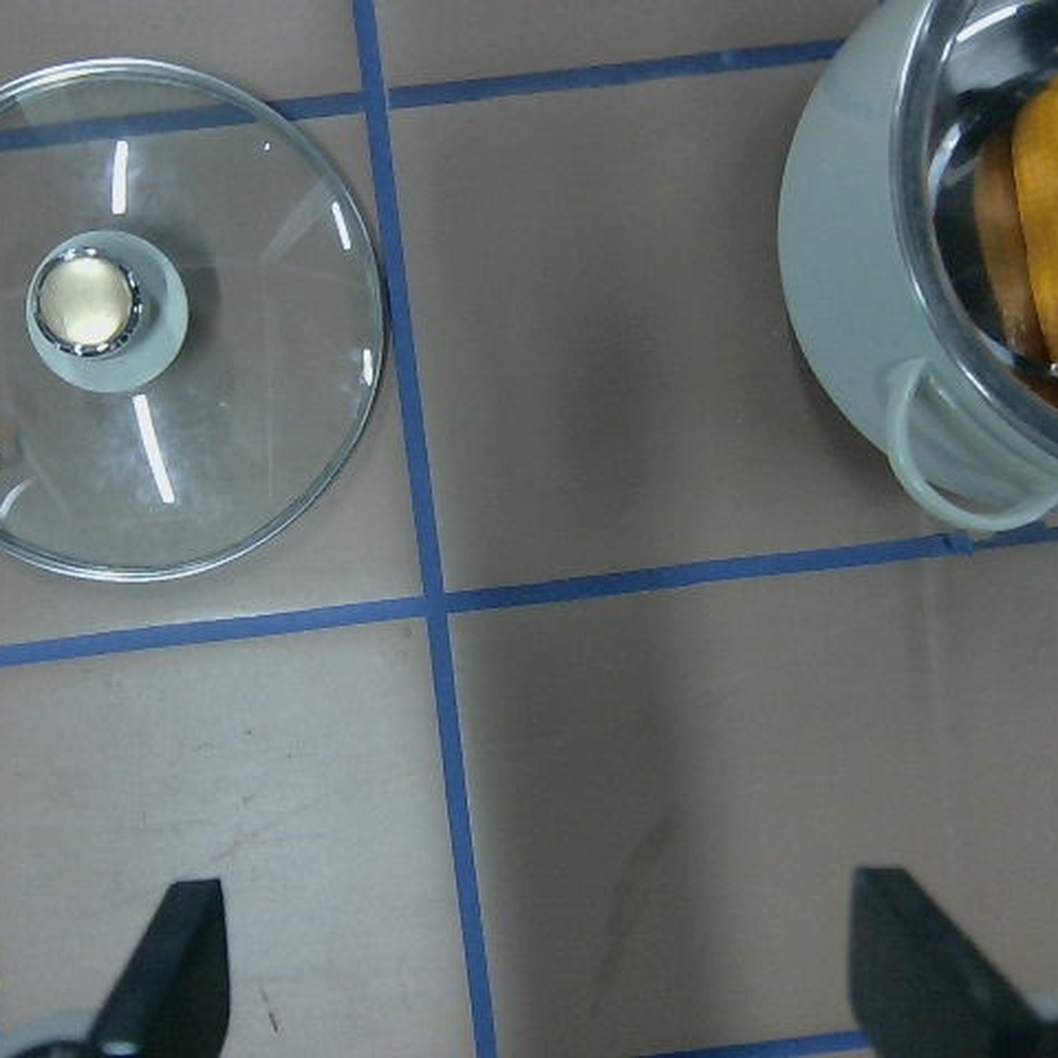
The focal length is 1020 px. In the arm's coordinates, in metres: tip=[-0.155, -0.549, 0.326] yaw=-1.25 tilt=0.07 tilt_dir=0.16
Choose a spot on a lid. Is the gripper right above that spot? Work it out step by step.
Lid: at (228, 417)
Going straight down, the gripper lands at: (471, 625)
Offset right in the image ≈ -0.113 m
Offset up in the image ≈ 0.101 m
Image right, in the arm's axes = (cos(yaw), sin(yaw)) = (cos(-1.25), sin(-1.25)) = (0.315, -0.949)
Image up, in the arm's axes = (-sin(yaw), cos(yaw)) = (0.949, 0.315)
Move = offset right × image right + offset up × image up = -0.113 × (0.315, -0.949) + 0.101 × (0.949, 0.315) = (0.060, 0.139) m
Target = tip + move = (-0.155, -0.549) + (0.060, 0.139) = (-0.095, -0.410) m
Length of the move = √(0.060² + 0.139²) = 0.151 m
Lined up (within 0.02 m)? 0.151 ≥ 0.02, so no
